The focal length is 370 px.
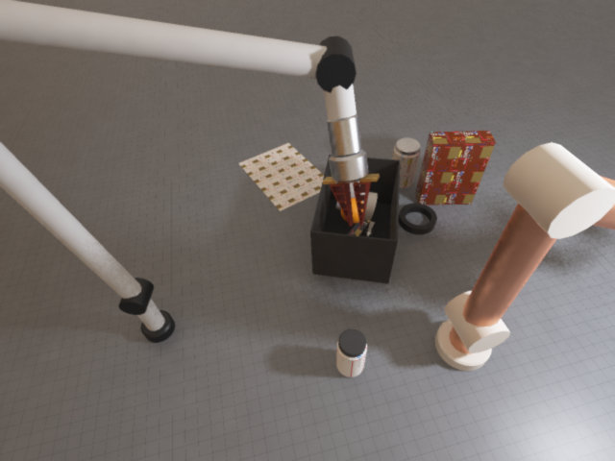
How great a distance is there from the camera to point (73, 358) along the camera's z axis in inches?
33.87

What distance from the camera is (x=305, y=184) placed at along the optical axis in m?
1.23

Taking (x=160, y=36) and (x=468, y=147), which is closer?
(x=160, y=36)

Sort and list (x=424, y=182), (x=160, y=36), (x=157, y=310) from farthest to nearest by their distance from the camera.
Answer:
(x=424, y=182), (x=157, y=310), (x=160, y=36)

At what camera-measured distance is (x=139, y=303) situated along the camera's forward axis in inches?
29.84

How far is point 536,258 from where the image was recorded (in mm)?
545

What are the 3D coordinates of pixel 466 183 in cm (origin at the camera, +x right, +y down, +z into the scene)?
(46.3, -13.6, 108.0)

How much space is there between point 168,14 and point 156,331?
2.33 metres

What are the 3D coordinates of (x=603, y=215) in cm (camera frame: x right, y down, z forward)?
(39.4, -2.0, 49.2)

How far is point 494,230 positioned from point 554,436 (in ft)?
1.76

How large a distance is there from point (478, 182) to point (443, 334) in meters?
0.49

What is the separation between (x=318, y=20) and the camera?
7.325 feet

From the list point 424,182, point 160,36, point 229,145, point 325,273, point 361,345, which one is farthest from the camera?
point 229,145

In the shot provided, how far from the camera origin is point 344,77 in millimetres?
499

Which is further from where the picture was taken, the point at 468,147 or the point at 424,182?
the point at 424,182

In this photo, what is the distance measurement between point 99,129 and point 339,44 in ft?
4.50

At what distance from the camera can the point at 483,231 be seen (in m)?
1.06

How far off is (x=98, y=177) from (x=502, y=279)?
129.8 cm

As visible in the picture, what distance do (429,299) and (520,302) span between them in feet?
0.72

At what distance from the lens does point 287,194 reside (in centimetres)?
120.6

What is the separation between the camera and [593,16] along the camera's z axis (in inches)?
82.33

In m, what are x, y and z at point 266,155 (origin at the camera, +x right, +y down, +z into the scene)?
(-0.149, -0.276, 1.354)
